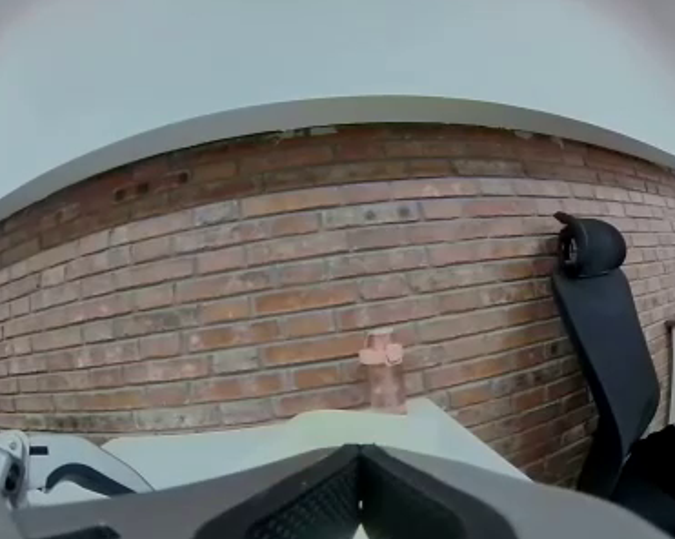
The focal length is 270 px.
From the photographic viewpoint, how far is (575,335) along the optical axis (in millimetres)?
418

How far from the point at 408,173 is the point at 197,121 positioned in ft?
1.65

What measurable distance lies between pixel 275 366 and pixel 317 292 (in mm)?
192

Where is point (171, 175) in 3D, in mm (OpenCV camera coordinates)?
(-423, -248, 651)

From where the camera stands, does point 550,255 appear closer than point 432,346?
No

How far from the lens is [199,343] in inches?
22.82

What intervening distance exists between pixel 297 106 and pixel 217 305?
1.533 ft

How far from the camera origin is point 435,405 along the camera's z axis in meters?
0.52

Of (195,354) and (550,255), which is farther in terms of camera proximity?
(550,255)

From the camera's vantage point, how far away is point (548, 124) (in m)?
0.63

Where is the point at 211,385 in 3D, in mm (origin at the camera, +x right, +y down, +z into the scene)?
(-292, 255, 563)

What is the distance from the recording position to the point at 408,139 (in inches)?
27.11

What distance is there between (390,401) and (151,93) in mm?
858

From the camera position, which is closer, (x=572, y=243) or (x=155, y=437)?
(x=155, y=437)

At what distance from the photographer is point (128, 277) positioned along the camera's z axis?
601 millimetres

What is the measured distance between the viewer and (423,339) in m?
0.60

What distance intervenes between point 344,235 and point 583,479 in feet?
3.25

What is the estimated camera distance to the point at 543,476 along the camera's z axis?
0.54 meters

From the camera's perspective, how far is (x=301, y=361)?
0.58m

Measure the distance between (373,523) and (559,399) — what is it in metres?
0.84

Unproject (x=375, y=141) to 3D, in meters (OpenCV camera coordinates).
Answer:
(0.094, -0.333, 0.683)
